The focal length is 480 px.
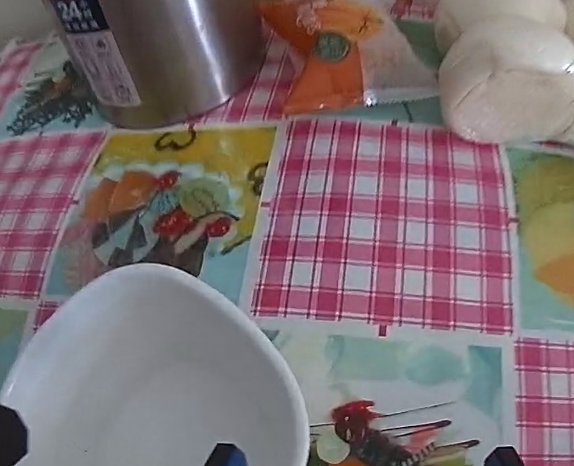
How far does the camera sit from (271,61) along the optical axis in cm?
31.9

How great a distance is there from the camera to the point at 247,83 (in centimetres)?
30.7

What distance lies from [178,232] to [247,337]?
0.114m

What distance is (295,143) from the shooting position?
27.2 cm

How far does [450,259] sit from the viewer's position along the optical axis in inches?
8.72

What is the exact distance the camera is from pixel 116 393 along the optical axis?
0.634 feet

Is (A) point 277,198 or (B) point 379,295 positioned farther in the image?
(A) point 277,198

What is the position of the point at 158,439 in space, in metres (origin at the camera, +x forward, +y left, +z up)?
(0.193, 0.059, -0.088)

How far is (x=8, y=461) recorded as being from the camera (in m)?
0.119

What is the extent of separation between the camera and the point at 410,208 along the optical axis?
238mm

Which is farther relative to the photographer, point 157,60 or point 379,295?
point 157,60

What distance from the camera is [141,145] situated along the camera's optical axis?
0.291m

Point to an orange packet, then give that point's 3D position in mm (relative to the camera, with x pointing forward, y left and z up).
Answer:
(344, 41), at (256, -28, 109)

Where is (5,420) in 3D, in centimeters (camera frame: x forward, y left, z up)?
(12.5, 9.1, -5.3)

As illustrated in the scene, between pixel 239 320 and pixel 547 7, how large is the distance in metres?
0.237

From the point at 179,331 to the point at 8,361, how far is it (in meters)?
0.129

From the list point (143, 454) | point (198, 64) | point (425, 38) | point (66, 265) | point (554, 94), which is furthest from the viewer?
point (425, 38)

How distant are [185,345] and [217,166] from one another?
0.405ft
